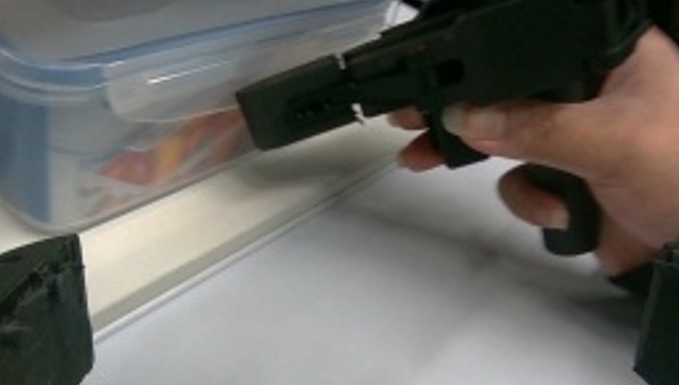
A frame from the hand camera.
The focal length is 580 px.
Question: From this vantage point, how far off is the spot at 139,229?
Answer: About 213 mm

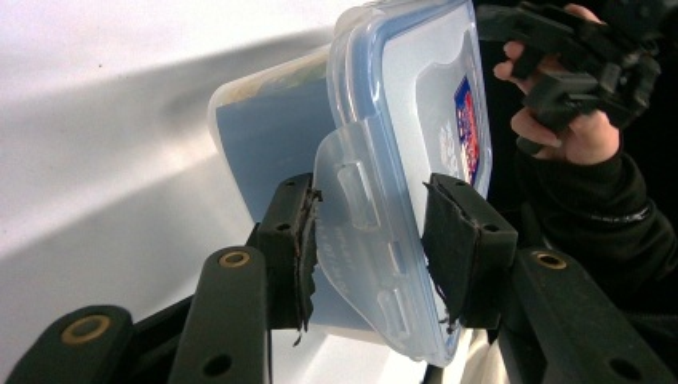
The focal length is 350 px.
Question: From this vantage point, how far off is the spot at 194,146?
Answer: About 151 mm

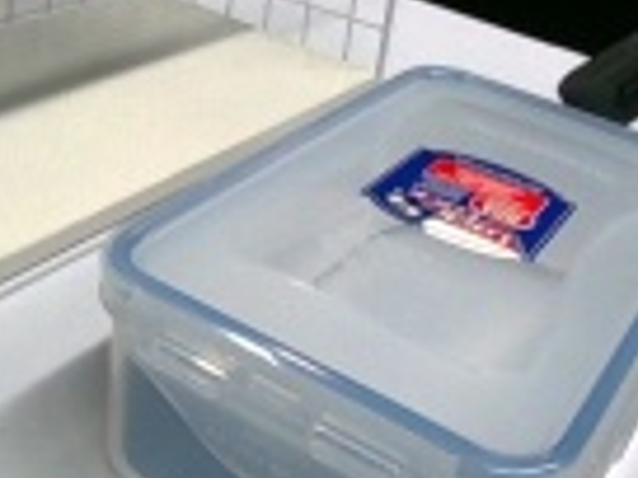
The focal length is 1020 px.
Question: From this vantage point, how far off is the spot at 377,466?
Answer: About 218 mm

